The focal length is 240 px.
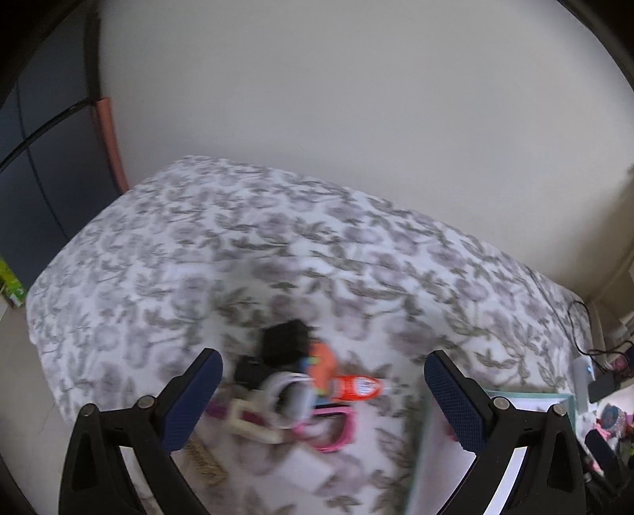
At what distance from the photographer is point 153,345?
0.849 ft

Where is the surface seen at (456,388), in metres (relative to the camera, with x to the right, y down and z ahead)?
(0.052, 0.042, 0.076)

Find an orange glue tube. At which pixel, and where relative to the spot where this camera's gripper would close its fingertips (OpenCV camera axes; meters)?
(355, 388), offset (0.034, 0.073, 0.089)

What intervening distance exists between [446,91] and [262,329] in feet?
1.638

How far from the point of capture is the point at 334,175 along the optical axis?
523 mm

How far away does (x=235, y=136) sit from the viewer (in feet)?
1.853

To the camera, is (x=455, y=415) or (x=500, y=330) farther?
(x=500, y=330)

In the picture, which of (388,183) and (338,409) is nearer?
(338,409)

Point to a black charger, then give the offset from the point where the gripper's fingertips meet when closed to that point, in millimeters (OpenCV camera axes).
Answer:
(283,341), offset (-38, 30, 113)

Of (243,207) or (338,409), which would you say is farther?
(243,207)

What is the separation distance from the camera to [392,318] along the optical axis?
311 mm

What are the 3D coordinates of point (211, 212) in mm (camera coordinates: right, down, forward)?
(-220, -133, 443)

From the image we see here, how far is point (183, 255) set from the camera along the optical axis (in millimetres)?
364

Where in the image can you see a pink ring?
(331,430)

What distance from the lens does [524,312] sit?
1.054 feet

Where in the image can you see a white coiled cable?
(287, 396)

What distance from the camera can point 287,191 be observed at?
49.6cm

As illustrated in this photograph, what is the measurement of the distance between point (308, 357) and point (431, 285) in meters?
0.220

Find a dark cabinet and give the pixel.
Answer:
[39,166]

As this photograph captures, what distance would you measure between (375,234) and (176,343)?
1.172ft

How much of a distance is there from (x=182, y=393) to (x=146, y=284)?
1.128ft

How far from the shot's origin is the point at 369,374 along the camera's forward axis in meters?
0.262
